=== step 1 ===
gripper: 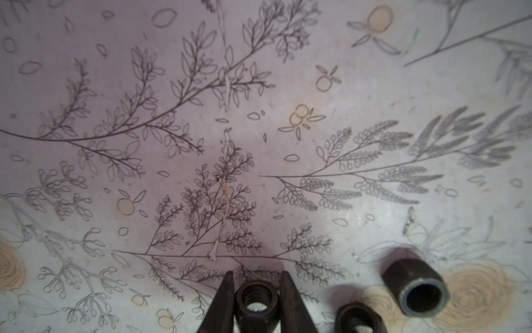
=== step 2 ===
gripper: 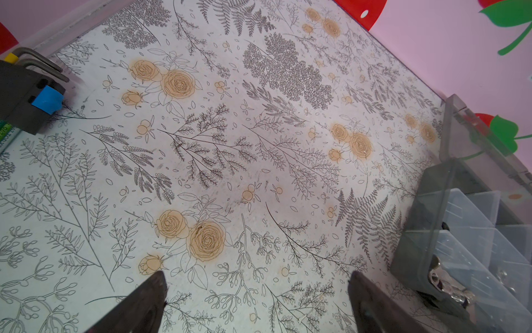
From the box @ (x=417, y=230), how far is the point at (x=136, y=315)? 32.3 centimeters
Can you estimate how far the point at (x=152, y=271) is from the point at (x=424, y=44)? 58.6 centimeters
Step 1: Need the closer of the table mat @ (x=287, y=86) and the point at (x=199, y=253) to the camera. the table mat @ (x=287, y=86)
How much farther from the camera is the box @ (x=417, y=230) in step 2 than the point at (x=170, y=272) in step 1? 15.2 centimeters
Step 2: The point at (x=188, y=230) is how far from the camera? 20.1 centimeters
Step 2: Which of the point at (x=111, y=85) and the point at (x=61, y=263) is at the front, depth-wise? the point at (x=61, y=263)
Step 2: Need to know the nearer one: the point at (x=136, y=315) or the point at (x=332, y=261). the point at (x=136, y=315)
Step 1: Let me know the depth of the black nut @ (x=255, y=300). 9.0 centimeters
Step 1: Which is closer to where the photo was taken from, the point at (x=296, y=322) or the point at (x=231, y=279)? the point at (x=296, y=322)
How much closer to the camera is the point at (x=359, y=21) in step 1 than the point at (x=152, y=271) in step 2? 11.3 centimeters
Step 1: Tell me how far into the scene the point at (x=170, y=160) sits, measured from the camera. 8.8 centimeters
